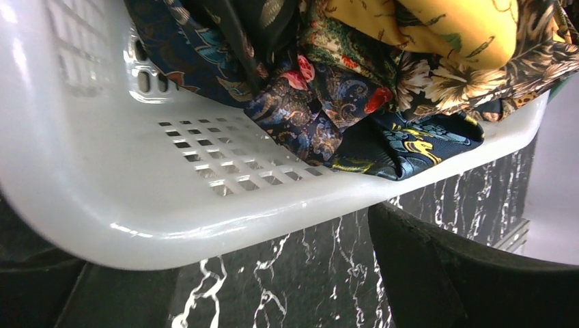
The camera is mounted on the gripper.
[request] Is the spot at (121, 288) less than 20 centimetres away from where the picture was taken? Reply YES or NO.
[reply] YES
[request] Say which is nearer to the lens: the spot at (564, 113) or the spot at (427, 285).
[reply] The spot at (427, 285)
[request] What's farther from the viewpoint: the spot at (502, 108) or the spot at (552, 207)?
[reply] The spot at (552, 207)
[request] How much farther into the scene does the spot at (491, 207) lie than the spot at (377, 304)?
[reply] 17.0 centimetres
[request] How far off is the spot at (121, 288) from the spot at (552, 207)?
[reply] 85.1 centimetres
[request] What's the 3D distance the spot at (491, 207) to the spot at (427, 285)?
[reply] 55.9 centimetres
